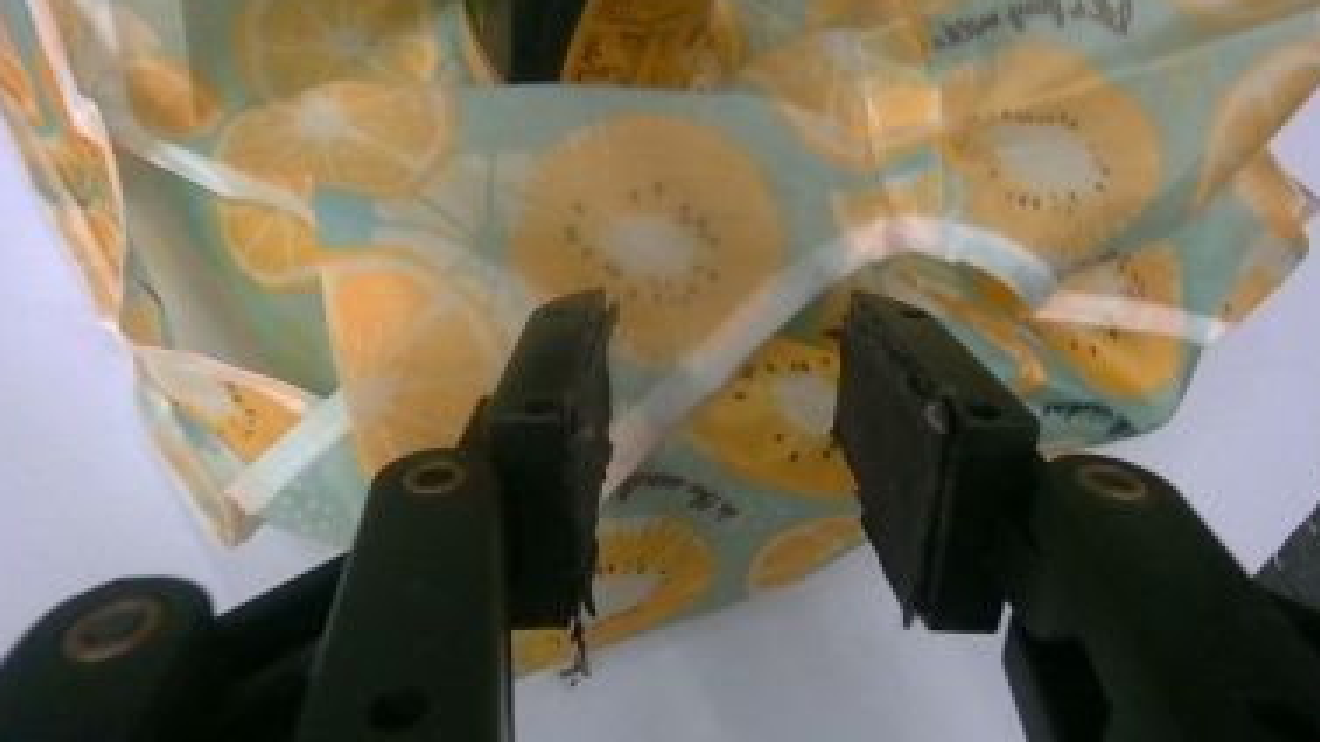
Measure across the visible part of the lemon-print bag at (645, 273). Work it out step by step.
Real span ≈ 27.7 cm
Opposite edges: (82, 273), (1286, 273)
Apparent span = 1286 - 82 = 1204 px
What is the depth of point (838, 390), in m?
0.135
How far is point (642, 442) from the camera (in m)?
0.135
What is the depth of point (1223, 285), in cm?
17.6
